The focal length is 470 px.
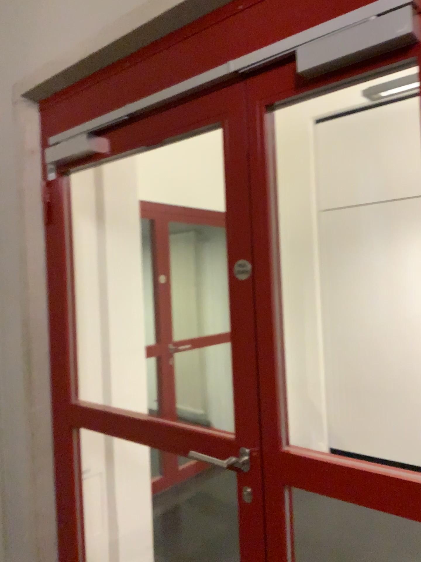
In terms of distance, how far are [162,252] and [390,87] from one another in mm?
1741

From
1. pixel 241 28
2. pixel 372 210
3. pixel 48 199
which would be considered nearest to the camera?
pixel 241 28

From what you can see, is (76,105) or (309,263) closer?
(76,105)

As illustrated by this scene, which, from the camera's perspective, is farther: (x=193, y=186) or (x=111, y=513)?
(x=193, y=186)

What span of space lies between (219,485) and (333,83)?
3038mm

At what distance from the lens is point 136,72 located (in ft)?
5.37

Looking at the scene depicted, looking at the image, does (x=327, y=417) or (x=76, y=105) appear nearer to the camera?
(x=76, y=105)

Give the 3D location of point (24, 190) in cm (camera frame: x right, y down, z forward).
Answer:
(-82, -37, 209)

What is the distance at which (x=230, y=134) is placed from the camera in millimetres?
1374

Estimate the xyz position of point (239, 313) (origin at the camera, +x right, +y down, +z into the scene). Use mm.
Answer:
(85, 113, 1364)

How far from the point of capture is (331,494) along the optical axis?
1217 millimetres

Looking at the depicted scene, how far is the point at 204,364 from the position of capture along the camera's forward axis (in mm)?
4703

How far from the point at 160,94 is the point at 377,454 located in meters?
3.43

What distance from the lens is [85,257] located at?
2422 millimetres

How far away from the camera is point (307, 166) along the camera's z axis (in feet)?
13.7

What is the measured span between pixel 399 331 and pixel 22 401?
2818 mm

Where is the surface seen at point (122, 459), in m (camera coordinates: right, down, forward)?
(-0.46, 0.97, 2.48)

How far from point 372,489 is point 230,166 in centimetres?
93

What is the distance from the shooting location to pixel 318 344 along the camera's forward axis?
4188 millimetres

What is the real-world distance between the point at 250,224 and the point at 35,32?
136cm

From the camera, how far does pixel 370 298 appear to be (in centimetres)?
385

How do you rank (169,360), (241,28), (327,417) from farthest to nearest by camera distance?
1. (327,417)
2. (169,360)
3. (241,28)

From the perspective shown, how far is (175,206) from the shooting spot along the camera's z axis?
3.45 metres
